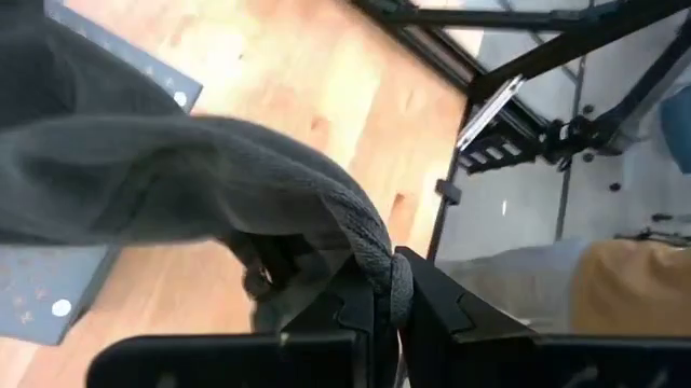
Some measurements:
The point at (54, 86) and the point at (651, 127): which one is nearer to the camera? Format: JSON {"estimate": "point at (54, 86)"}
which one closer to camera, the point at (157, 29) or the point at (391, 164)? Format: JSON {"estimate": "point at (157, 29)"}
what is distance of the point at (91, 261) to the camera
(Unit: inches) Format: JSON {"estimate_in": 9.5}
